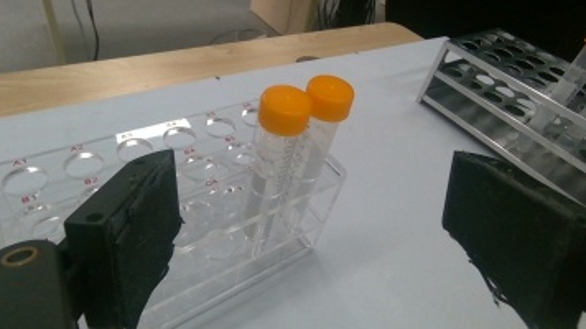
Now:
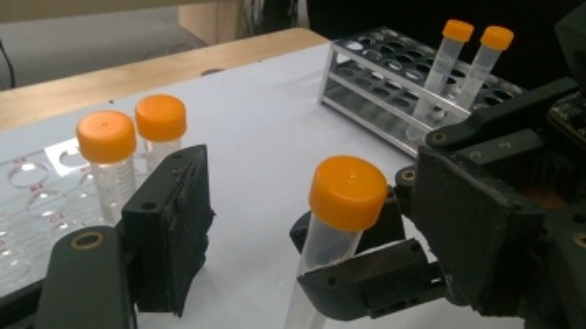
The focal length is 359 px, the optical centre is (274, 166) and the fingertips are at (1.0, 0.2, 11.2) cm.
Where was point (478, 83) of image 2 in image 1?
out of view
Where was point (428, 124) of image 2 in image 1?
[545, 135]
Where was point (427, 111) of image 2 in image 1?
[546, 121]
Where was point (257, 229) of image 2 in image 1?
[364, 218]
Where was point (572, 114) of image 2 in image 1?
out of view
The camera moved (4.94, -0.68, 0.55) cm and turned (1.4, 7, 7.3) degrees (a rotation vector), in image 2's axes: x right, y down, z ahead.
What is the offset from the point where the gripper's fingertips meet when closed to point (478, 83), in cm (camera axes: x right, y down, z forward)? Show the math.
Match in image 1: out of view, so can't triangulate
Depth ≈ 30.7 cm
Right of the camera ≈ 17.6 cm
Down from the camera ≈ -7.2 cm
Offset = (right, down, depth) - fingertips = (17.6, -7.2, 30.7) - (1.0, 0.2, 11.2) = (16.6, -7.4, 19.5) cm
Between the fingers? no
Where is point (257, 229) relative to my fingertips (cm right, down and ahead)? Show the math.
Match in image 1: (364, 218)
Lens distortion: small
Corrected for the turn = (364, 218) rotated by (-1.4, -7, -7.3) degrees = (325, 217)
Parallax in x = 325 - 257 = 68 px
Pixels from centre = 325 - 274 = 51 px
Depth = (focal length · move right - pixels from centre · move ahead) / parallax = (359 · 4.94 - 51 · 0.55) / 68 = (1773.46 - 28.05) / 68 = 1745.41 / 68 = 25.7 cm
Right of the camera = (x - centre x) · depth / focal length = (257 - 274) · 25.7 / 359 = -1.2 cm
Down from the camera = (y - centre y) · depth / focal length = (229 - 166) · 25.7 / 359 = 4.5 cm
Offset = (right, down, depth) - fingertips = (-1.2, 4.5, 25.7) - (1.0, 0.2, 11.2) = (-2.2, 4.3, 14.5) cm
Between the fingers? no
